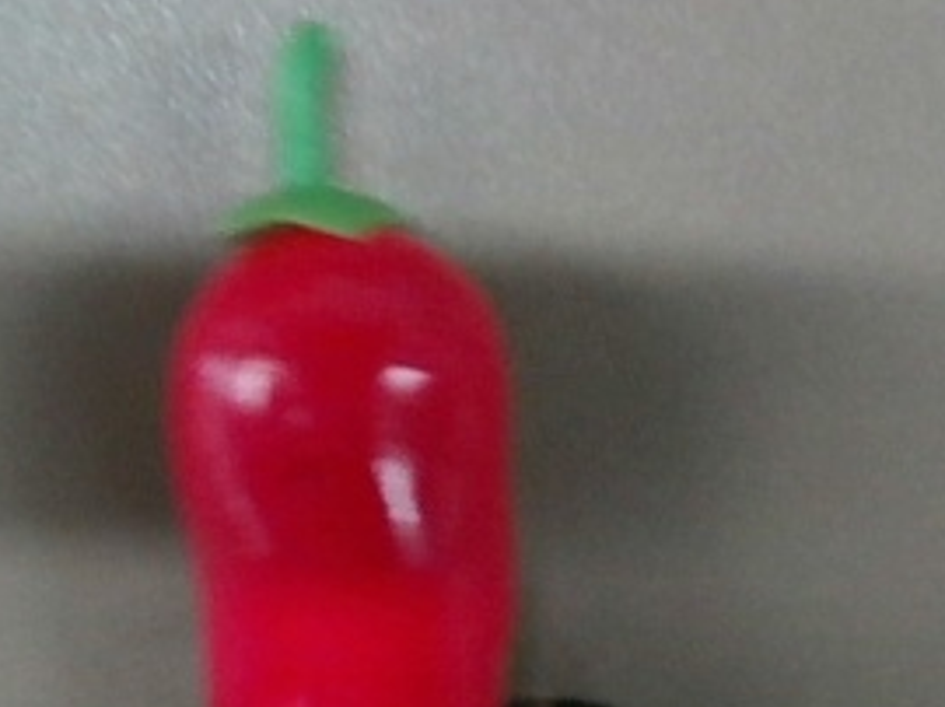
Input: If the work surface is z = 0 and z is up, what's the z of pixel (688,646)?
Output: 0 mm
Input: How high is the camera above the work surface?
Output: 146 mm
